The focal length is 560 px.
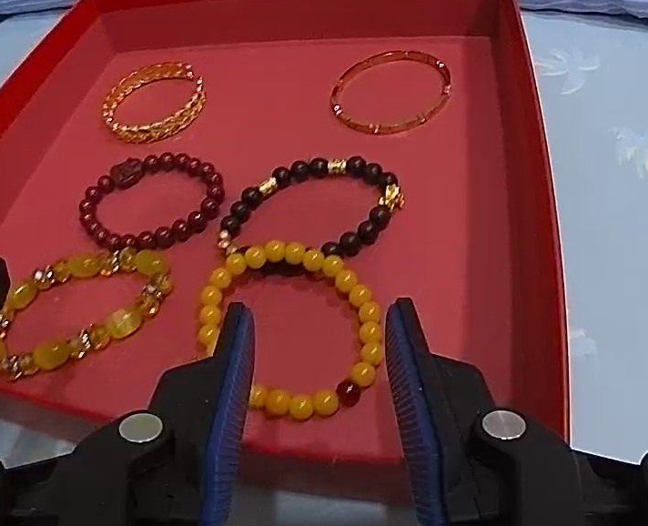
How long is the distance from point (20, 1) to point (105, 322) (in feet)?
1.17

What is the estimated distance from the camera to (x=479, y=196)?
0.21m

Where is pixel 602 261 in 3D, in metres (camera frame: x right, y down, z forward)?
(0.100, 0.002, 0.187)

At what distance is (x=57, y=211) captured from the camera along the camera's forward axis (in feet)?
0.80

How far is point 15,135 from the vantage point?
247mm

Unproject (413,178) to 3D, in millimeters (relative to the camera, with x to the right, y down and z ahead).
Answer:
(36, -34, 224)

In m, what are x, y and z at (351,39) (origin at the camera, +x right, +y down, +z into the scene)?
(0.015, -0.121, 0.290)

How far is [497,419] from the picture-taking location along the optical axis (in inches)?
3.19

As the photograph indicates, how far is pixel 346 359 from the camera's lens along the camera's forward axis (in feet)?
0.59

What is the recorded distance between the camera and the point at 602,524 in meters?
0.07

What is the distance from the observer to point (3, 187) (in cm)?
24.4

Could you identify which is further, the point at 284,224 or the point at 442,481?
the point at 284,224

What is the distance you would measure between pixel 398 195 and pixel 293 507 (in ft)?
0.39

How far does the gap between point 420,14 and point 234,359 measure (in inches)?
9.25

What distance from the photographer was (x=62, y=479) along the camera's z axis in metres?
0.07

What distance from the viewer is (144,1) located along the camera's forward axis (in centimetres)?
29.1

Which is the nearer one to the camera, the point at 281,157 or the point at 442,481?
the point at 442,481

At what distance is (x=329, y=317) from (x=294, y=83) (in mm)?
138

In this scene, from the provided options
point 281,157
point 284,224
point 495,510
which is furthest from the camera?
point 281,157

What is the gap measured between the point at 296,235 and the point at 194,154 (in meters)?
0.07

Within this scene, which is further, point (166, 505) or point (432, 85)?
point (432, 85)

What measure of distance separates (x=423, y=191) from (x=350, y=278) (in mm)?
54

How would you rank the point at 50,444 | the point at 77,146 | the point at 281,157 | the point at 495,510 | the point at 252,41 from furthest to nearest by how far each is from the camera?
the point at 252,41, the point at 77,146, the point at 281,157, the point at 50,444, the point at 495,510
